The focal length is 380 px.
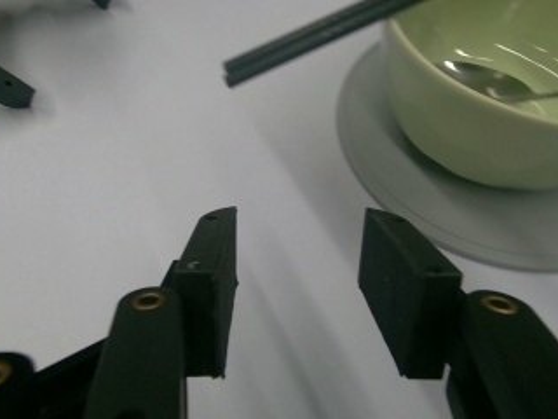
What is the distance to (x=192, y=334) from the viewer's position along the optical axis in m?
0.072

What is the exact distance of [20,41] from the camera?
24.2 centimetres

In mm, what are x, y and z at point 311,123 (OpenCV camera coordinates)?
(17, -45, 201)

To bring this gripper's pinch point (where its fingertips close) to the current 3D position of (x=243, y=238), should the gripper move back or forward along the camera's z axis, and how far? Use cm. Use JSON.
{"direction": "forward", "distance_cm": 5.7}

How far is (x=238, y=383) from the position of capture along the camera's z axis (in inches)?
5.55

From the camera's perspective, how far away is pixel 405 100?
5.73 inches

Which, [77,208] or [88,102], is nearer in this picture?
[77,208]

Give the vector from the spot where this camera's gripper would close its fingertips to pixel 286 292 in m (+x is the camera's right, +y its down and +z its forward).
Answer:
(-0.001, 0.028, 0.045)

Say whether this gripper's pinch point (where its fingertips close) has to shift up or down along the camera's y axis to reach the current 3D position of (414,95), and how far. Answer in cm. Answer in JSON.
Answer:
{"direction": "up", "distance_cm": 4.7}

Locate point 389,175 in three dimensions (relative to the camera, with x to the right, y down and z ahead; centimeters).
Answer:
(5.1, -1.6, 17.8)

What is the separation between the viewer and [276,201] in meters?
0.178

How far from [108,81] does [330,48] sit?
0.134 metres

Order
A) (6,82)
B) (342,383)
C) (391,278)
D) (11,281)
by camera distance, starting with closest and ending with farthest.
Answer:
1. (391,278)
2. (342,383)
3. (11,281)
4. (6,82)

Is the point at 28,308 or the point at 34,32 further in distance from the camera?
the point at 34,32

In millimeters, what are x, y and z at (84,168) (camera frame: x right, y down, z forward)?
(-100, -21, 190)

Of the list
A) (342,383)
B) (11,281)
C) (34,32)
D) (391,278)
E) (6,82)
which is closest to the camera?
(391,278)

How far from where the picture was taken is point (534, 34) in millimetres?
185

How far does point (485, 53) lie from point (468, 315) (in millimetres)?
173

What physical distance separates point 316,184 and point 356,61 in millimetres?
85

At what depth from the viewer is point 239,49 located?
23.0 centimetres

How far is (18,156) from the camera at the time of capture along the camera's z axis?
0.641ft

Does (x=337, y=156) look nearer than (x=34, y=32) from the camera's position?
Yes

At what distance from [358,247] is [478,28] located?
125 millimetres

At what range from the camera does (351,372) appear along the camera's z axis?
142 mm

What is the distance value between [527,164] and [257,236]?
0.343ft

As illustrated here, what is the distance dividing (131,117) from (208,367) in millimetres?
169

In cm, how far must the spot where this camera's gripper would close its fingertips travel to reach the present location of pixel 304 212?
6.3
